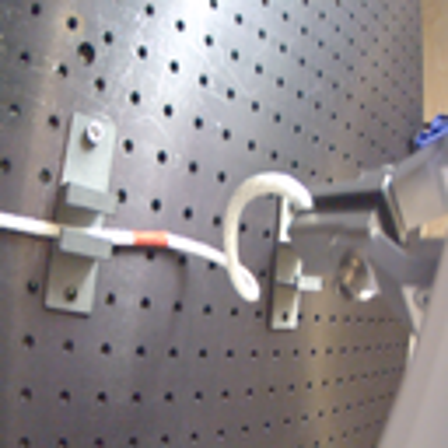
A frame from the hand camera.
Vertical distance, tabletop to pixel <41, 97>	0.0 centimetres
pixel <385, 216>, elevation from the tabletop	15.9 centimetres
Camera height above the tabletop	22.1 centimetres
